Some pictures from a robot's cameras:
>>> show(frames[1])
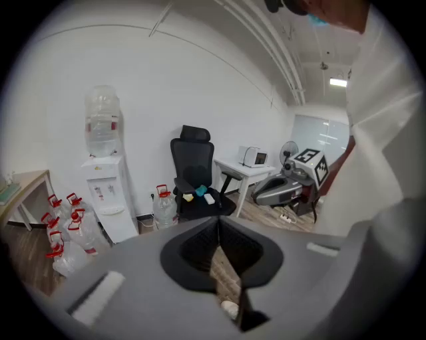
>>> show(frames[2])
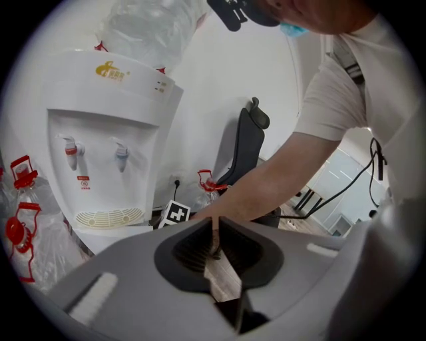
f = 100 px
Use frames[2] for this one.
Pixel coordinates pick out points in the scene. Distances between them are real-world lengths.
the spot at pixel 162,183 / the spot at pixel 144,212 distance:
13 in
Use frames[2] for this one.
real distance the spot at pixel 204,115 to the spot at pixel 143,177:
19 in
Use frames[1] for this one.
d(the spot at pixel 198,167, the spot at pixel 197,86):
37 in
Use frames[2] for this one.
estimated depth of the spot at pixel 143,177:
10 in
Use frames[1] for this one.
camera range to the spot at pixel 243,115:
58 in
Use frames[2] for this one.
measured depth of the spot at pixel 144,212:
12 in
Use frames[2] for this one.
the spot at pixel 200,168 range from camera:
29 in
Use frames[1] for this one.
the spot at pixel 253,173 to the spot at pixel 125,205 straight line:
52 in
